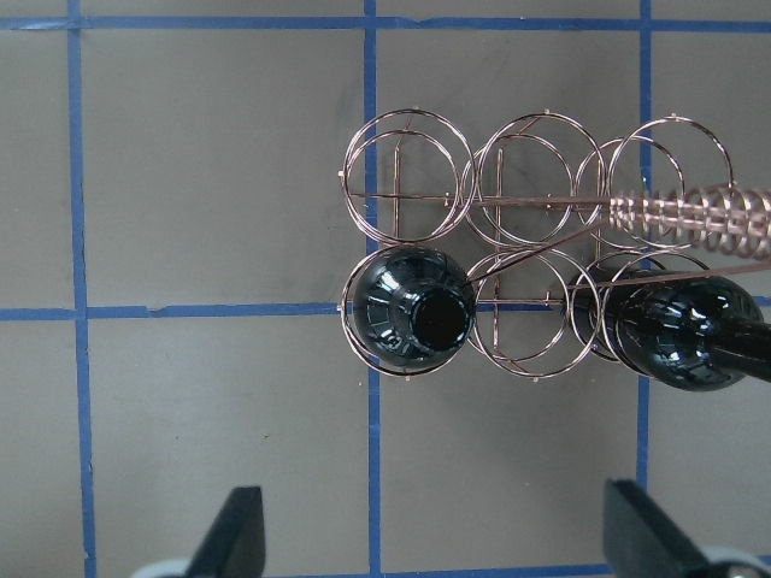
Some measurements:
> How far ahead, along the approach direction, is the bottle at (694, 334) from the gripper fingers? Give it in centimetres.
14.8 cm
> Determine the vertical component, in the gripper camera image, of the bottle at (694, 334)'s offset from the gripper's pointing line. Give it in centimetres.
2.0 cm up
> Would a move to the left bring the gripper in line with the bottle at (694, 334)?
No
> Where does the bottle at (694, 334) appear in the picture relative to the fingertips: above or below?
Above
